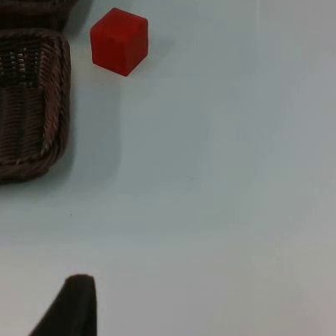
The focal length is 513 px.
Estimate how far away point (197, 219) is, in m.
0.46
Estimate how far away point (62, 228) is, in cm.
46.2
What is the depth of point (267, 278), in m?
0.42
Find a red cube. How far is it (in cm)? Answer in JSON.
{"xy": [119, 41], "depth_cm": 55.8}
